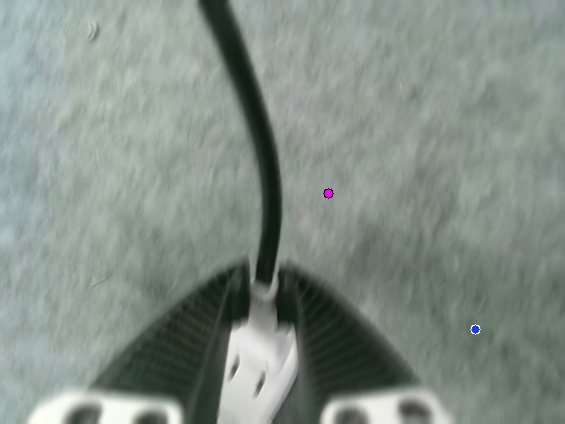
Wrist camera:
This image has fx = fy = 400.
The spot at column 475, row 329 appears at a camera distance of 15.6 cm.
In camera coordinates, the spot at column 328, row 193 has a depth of 18.4 cm.
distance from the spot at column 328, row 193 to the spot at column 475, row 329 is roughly 8.2 cm
